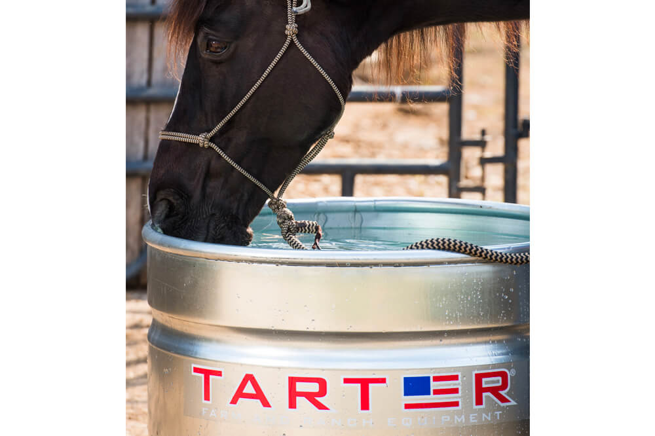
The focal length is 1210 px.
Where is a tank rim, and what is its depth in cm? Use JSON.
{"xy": [351, 254], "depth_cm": 247.9}
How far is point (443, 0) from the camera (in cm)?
309.8
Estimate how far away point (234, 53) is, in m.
2.998
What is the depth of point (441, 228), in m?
3.326
